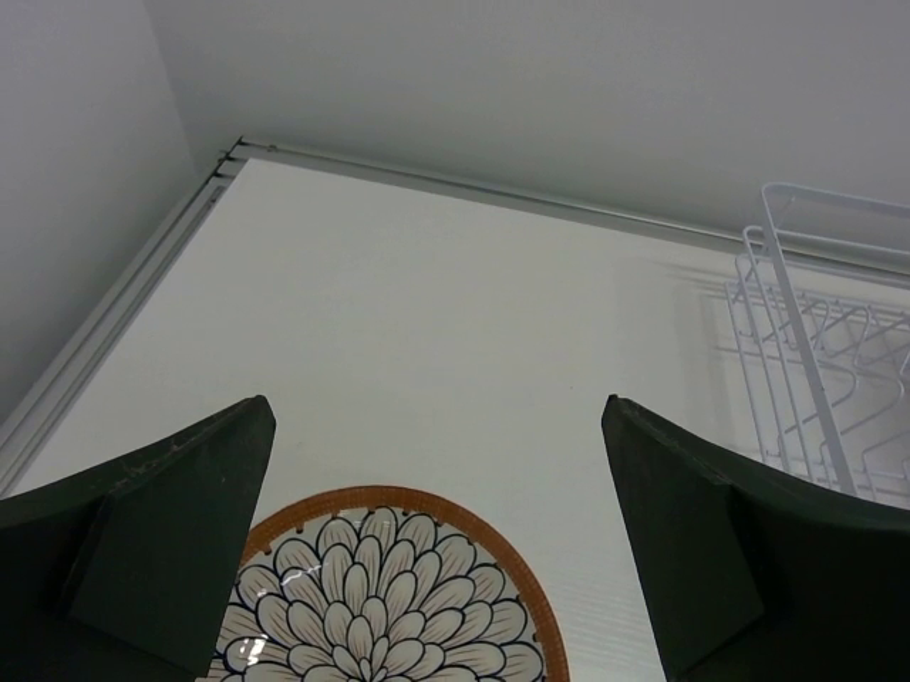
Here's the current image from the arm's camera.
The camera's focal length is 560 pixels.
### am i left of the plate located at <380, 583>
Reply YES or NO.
NO.

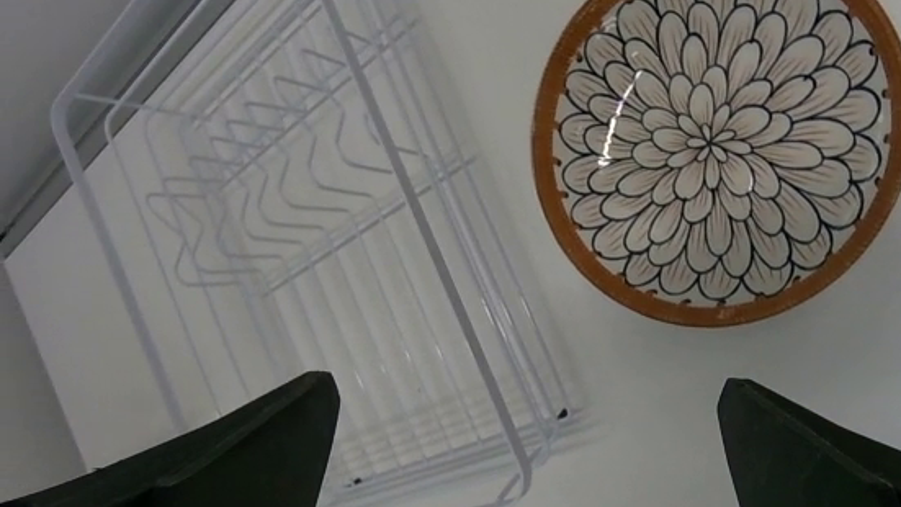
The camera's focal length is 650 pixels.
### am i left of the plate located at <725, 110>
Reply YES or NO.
YES.

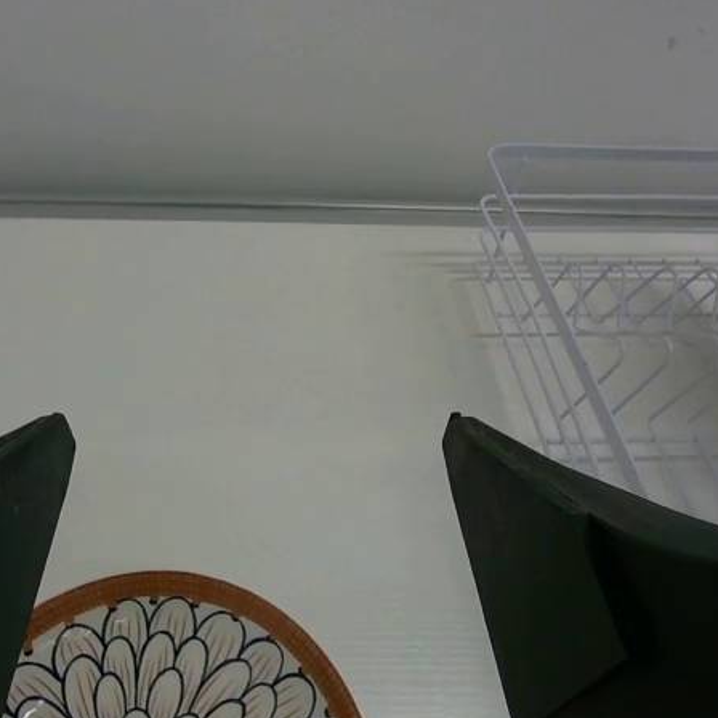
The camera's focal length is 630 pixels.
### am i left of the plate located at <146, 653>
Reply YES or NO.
NO.

